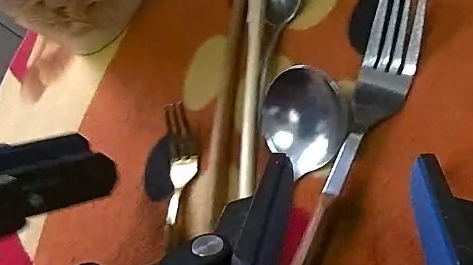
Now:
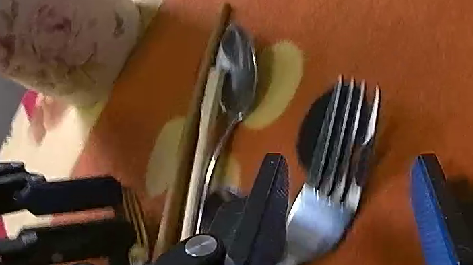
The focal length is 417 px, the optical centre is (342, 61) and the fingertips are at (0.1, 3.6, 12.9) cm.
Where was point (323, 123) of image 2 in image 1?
[376, 10]
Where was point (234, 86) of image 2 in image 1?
out of view
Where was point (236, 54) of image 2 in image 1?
out of view
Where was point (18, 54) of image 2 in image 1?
out of view
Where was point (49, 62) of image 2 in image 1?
out of view
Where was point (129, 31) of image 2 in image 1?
out of view
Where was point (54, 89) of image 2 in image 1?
[67, 30]
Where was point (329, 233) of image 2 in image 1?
[393, 97]
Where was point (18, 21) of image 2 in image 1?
out of view
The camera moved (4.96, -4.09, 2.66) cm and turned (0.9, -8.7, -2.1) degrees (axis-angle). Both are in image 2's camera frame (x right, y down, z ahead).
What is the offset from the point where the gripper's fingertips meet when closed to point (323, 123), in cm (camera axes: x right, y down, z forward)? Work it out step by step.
Match in image 1: (376, 10)
Lens distortion: small
Corrected for the turn = (376, 10) rotated by (-0.9, 8.7, 2.1) degrees = (443, 18)
Shift in x = 443 - 323 = 120 px
Pixels from centre = 443 - 342 = 101 px
Depth = (focal length · move right - pixels from centre · move ahead) / shift = (417 · 4.96 - 101 · 2.66) / 120 = (2068.32 - 268.66) / 120 = 1799.66 / 120 = 15.0 cm
Right of the camera = (x - centre x) · depth / focal length = (323 - 342) · 15.0 / 417 = -0.7 cm
Down from the camera = (y - centre y) · depth / focal length = (123 - 61) · 15.0 / 417 = 2.2 cm
From the fingertips = (right, down, depth) - fingertips = (-0.7, 2.2, 15.0) - (0.1, 3.6, 12.9) = (-0.8, -1.4, 2.1) cm
If I closed now, would that point be between the fingertips? no
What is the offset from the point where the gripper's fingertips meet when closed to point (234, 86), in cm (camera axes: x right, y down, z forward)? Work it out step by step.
Match in image 1: out of view, so can't triangulate
Depth ≈ 17.9 cm
Right of the camera ≈ -4.8 cm
Down from the camera ≈ 1.1 cm
From the fingertips = (right, down, depth) - fingertips = (-4.8, 1.1, 17.9) - (0.1, 3.6, 12.9) = (-4.9, -2.5, 5.0) cm
If I closed now, would that point be between the fingertips? no
